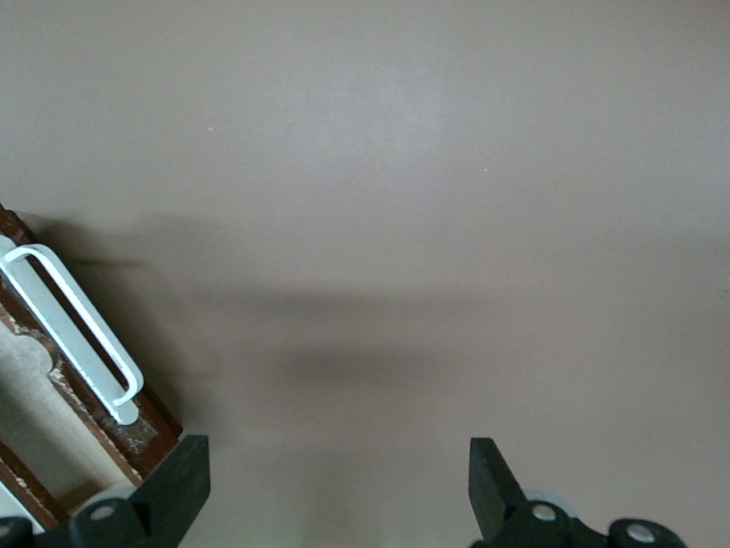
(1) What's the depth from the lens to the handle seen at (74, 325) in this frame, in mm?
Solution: 413 mm
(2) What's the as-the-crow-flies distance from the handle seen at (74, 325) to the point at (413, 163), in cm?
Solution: 39.6 cm
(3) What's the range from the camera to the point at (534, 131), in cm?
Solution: 52.4 cm
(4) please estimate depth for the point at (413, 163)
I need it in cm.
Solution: 53.3 cm
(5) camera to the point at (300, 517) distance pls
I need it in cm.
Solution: 64.6 cm
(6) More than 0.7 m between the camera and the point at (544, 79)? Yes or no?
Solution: No
